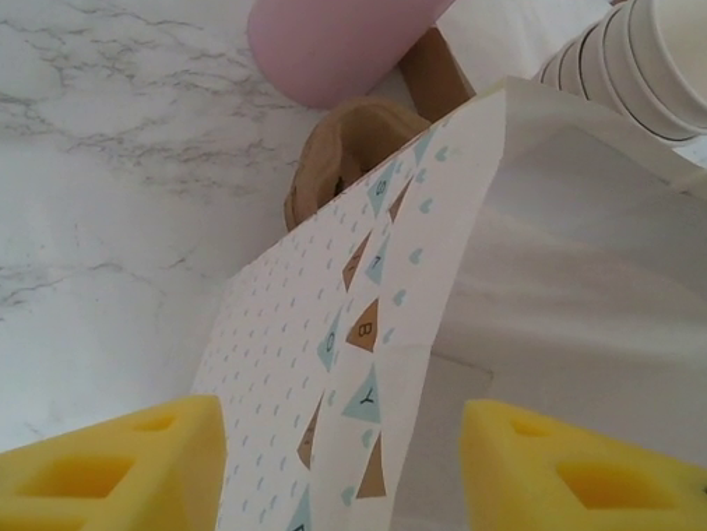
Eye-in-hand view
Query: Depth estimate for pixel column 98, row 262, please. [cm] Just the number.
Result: 31.8
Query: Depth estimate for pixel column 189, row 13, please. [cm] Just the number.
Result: 36.9
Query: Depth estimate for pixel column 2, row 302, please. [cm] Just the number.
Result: 29.5
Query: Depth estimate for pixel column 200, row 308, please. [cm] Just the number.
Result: 33.7
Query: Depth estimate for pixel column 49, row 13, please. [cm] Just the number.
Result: 33.1
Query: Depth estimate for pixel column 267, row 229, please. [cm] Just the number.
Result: 36.3
